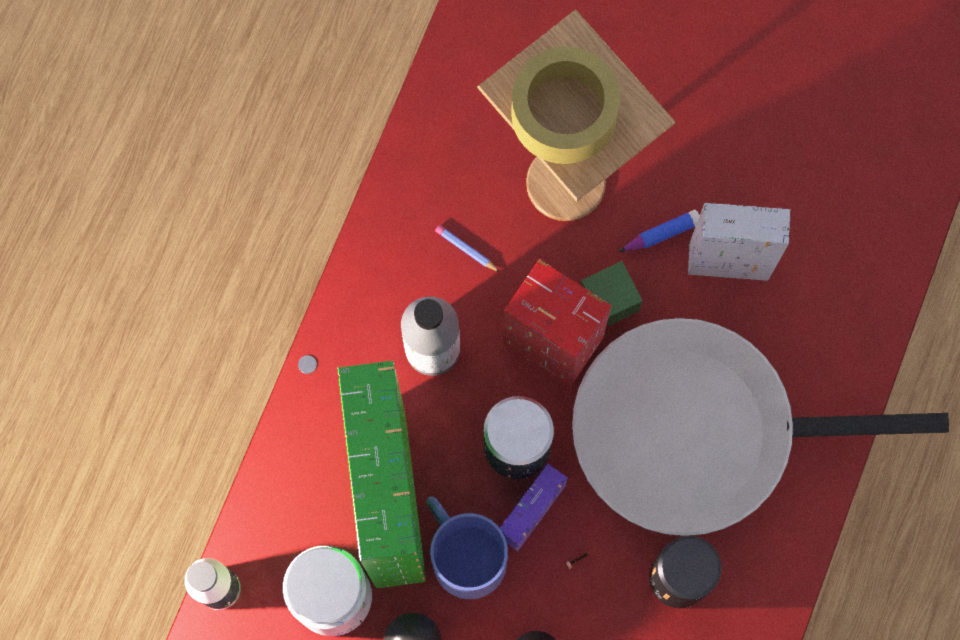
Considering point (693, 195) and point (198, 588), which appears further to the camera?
point (693, 195)

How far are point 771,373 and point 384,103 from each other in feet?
3.421

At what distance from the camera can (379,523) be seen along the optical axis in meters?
1.907

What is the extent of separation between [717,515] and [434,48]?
631 millimetres

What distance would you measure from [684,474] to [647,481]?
0.042 metres

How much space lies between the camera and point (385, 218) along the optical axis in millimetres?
2273

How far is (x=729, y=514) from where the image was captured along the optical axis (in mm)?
2166

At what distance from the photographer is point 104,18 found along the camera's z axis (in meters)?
3.069

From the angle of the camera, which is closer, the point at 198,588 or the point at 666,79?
the point at 198,588

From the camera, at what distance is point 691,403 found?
87.37 inches

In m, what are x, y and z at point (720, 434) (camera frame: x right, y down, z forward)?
(0.267, 0.127, 2.211)

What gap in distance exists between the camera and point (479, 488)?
220.3 cm

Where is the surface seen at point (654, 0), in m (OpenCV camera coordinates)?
(0.204, -0.373, 2.330)

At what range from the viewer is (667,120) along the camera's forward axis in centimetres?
200.6

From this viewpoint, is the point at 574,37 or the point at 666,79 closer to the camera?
the point at 574,37

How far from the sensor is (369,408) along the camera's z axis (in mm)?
1932

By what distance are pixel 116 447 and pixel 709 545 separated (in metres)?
1.150

